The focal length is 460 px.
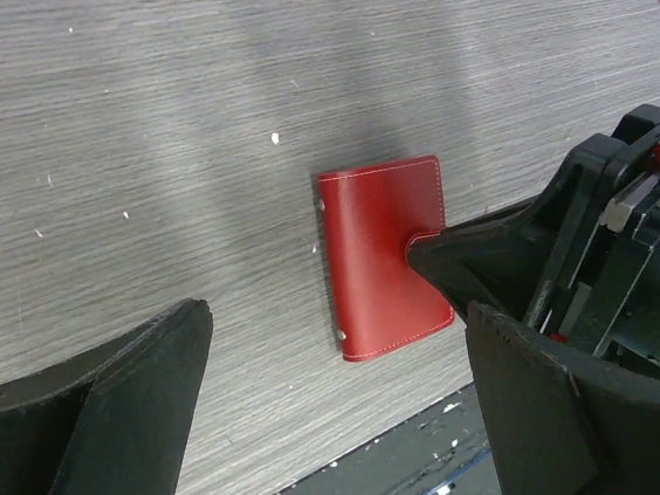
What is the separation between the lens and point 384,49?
257mm

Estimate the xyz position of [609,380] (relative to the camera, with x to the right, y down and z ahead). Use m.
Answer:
(0.051, 0.024, 0.081)

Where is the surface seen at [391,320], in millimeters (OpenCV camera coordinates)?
(35, 41, 257)

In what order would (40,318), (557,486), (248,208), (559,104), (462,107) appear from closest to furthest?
(557,486) < (40,318) < (248,208) < (462,107) < (559,104)

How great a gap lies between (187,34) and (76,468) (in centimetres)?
19.3

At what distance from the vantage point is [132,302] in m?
0.215

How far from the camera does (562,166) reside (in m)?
0.149

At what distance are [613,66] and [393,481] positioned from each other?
344mm

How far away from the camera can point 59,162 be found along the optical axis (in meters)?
0.197

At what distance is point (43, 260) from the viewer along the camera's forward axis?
198mm

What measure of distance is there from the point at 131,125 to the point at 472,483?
0.317 meters

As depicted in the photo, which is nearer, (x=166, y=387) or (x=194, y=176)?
(x=166, y=387)

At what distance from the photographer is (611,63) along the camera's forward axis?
1.120ft

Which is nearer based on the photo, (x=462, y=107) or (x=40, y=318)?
(x=40, y=318)

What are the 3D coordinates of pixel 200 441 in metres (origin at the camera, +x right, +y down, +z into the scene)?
(-0.066, 0.100, 0.235)

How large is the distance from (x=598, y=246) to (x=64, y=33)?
223 mm

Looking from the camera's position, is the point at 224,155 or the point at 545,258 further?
the point at 224,155

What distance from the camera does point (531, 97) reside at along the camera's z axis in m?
0.310

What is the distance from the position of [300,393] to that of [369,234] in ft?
0.320

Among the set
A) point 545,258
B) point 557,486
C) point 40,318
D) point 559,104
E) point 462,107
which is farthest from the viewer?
point 559,104

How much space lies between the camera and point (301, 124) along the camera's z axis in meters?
0.241

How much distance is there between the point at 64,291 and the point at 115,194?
4.7 cm

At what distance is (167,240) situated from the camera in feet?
0.717
